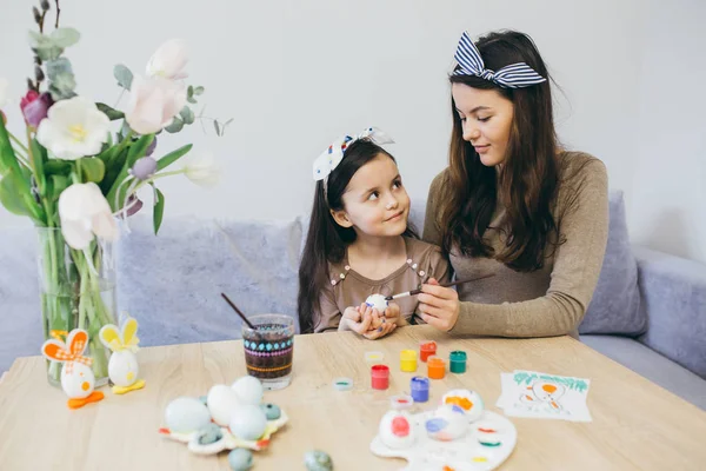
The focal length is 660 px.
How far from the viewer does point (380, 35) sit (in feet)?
7.50

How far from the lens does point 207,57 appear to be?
2127 mm

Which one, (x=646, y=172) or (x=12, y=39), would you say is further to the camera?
(x=646, y=172)

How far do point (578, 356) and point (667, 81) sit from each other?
5.36ft

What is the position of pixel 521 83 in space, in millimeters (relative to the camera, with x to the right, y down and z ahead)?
(386, -348, 1502)

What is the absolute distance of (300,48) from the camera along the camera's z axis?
7.25 feet

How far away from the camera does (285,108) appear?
222 cm

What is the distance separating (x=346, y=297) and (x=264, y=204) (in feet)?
2.21

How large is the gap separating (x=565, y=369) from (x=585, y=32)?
173 centimetres

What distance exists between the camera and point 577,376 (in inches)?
44.8

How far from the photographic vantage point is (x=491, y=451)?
33.8 inches

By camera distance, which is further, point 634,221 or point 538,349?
point 634,221

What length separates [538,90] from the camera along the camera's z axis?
1546 mm

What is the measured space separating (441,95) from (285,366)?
1.53 m

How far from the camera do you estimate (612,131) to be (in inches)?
102

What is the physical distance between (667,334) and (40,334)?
190 centimetres

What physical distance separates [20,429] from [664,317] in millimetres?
1902

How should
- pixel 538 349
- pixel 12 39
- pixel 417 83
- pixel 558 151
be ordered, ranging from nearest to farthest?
1. pixel 538 349
2. pixel 558 151
3. pixel 12 39
4. pixel 417 83

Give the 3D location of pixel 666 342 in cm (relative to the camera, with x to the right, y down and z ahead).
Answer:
(101, 34, 212)

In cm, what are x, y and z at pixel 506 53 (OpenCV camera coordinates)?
(36, -42, 153)

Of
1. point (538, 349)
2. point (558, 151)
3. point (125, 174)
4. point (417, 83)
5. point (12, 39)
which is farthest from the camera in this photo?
point (417, 83)

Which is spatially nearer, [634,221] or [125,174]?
[125,174]

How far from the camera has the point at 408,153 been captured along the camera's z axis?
2.38 meters
